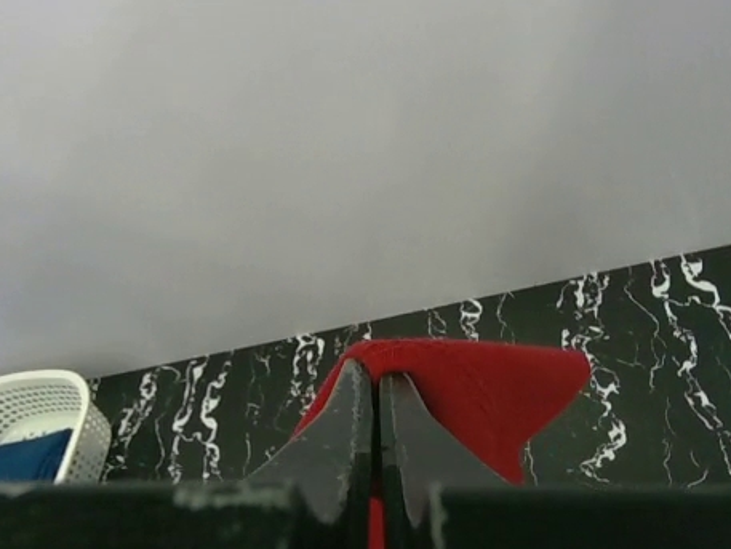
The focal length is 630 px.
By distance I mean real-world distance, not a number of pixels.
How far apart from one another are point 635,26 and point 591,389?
13.95 inches

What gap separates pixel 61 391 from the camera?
2.693ft

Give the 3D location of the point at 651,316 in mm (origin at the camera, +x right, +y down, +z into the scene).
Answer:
(316, 46, 678)

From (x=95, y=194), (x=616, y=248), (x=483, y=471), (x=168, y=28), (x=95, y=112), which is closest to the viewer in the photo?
(x=483, y=471)

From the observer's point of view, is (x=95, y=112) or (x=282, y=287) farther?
(x=282, y=287)

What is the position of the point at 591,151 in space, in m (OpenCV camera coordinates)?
(0.217, -0.118, 0.598)

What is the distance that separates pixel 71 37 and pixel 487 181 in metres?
0.39

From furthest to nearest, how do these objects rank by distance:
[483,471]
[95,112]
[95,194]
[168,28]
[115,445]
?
[115,445]
[95,194]
[95,112]
[168,28]
[483,471]

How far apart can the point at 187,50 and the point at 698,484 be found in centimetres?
58.6

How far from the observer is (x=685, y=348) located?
643 millimetres

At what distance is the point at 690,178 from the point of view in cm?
62.5

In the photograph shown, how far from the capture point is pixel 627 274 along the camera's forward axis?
0.72m

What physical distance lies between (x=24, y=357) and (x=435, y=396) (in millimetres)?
863

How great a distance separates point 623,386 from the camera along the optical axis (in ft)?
2.10

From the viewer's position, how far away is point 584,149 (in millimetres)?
596

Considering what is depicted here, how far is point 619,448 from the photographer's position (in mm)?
602

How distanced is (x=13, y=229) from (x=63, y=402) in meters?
0.28

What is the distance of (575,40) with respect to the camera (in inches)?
20.05

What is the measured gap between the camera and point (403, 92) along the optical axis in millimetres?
545

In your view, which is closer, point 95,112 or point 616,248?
point 95,112

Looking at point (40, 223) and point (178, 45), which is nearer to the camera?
point (178, 45)

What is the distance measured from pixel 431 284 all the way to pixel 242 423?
28.8 cm

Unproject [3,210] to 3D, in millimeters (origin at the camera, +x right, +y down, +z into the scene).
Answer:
(-367, -65, 644)
